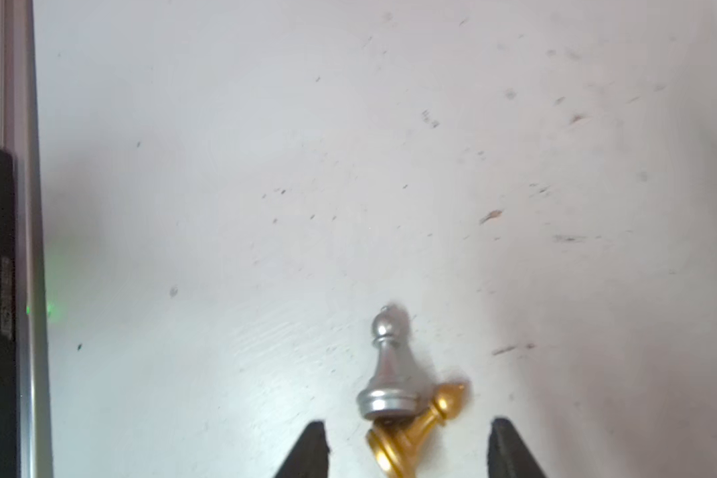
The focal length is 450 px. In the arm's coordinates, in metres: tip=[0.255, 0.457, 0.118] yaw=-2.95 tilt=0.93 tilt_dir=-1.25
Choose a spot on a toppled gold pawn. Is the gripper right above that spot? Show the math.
Toppled gold pawn: at (414, 437)
Spot straight below the gripper: (454, 432)
Error right in the image ≈ -0.015 m
Error up in the image ≈ -0.001 m
Image right, in the arm's axes = (cos(yaw), sin(yaw)) = (cos(-2.95), sin(-2.95)) = (-0.982, -0.190)
Image up, in the arm's axes = (-sin(yaw), cos(yaw)) = (0.190, -0.982)
Move = error right * image right + error up * image up = -0.015 * (-0.982, -0.190) + (-0.001) * (0.190, -0.982) = (0.015, 0.004) m
New position = tip + move = (0.255, 0.457) + (0.015, 0.004) = (0.270, 0.461) m
Length of the move = sqrt(0.015^2 + 0.004^2) = 0.016 m
Lined up (within 0.02 m)? 0.016 < 0.02, so yes
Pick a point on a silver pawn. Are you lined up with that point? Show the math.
Silver pawn: at (390, 370)
Spot straight below the gripper: (454, 432)
Error right in the image ≈ -0.027 m
Error up in the image ≈ 0.023 m
Image right, in the arm's axes = (cos(yaw), sin(yaw)) = (cos(-2.95), sin(-2.95)) = (-0.982, -0.190)
Image up, in the arm's axes = (-sin(yaw), cos(yaw)) = (0.190, -0.982)
Move = error right * image right + error up * image up = -0.027 * (-0.982, -0.190) + 0.023 * (0.190, -0.982) = (0.031, -0.017) m
New position = tip + move = (0.255, 0.457) + (0.031, -0.017) = (0.286, 0.440) m
Length of the move = sqrt(0.031^2 + (-0.017)^2) = 0.035 m
Lined up (within 0.02 m)? 0.035 >= 0.02, so no
